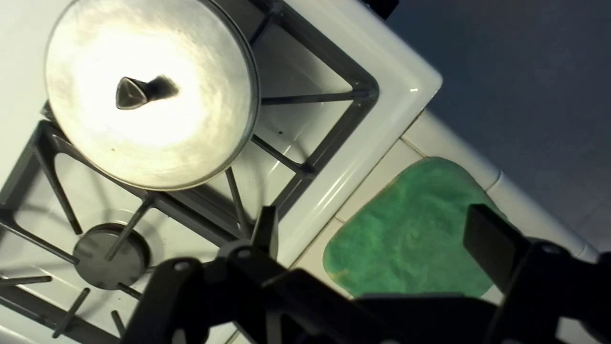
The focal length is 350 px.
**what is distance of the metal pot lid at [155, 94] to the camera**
264 mm

